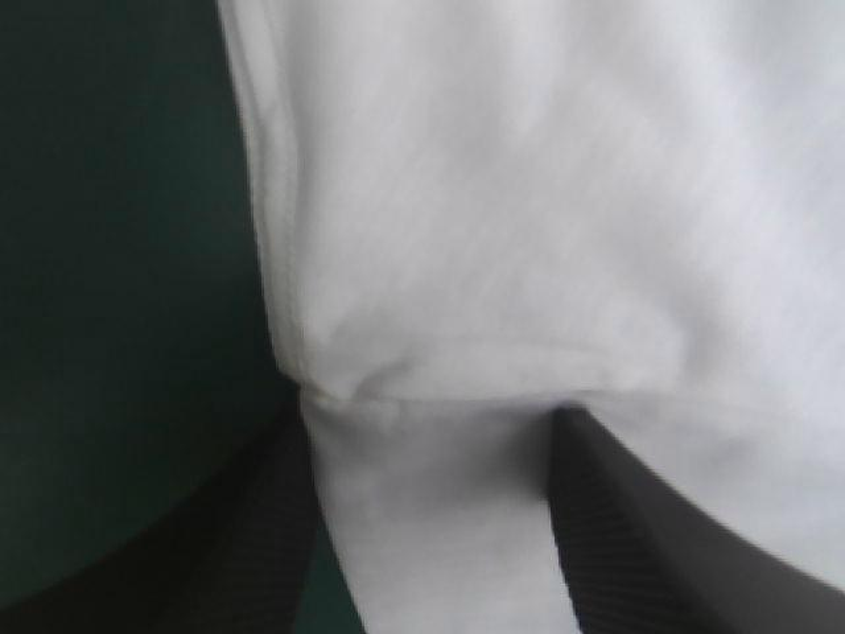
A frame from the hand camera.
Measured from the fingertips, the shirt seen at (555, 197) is 5.4 centimetres away.
